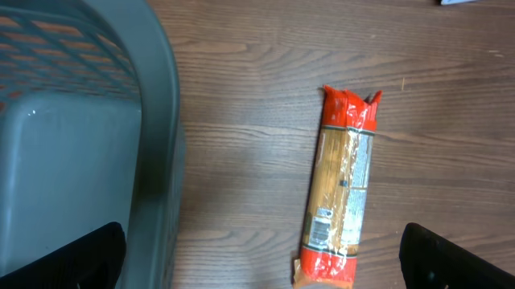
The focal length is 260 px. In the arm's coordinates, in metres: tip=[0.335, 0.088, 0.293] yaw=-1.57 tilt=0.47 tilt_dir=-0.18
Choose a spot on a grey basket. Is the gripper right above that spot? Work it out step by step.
Grey basket: pixel (93, 148)
Where the gripper would land: (238, 168)
Error right in the picture ≈ -0.203 m
Error up in the picture ≈ 0.027 m
Picture right, in the arm's axes = (cos(yaw), sin(yaw)) = (cos(-1.57), sin(-1.57)) = (0.001, -1.000)
Picture up, in the arm's axes = (-sin(yaw), cos(yaw)) = (1.000, 0.001)
Move = error right × picture right + error up × picture up = -0.203 × (0.001, -1.000) + 0.027 × (1.000, 0.001) = (0.027, 0.203) m
New position = tip + move = (0.335, 0.088) + (0.027, 0.203) = (0.362, 0.291) m
Length of the move = √(0.027² + 0.203²) = 0.205 m
Lined up (within 0.02 m)? 0.205 ≥ 0.02, so no
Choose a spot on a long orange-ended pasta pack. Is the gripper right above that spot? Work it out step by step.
Long orange-ended pasta pack: pixel (333, 221)
Where the gripper would land: (238, 168)
Error right in the picture ≈ 0.136 m
Error up in the picture ≈ -0.073 m
Picture right, in the arm's axes = (cos(yaw), sin(yaw)) = (cos(-1.57), sin(-1.57)) = (0.001, -1.000)
Picture up, in the arm's axes = (-sin(yaw), cos(yaw)) = (1.000, 0.001)
Move = error right × picture right + error up × picture up = 0.136 × (0.001, -1.000) + (-0.073) × (1.000, 0.001) = (-0.073, -0.136) m
New position = tip + move = (0.335, 0.088) + (-0.073, -0.136) = (0.262, -0.048) m
Length of the move = √((-0.073)² + (-0.136)²) = 0.154 m
Lined up (within 0.02 m)? 0.154 ≥ 0.02, so no
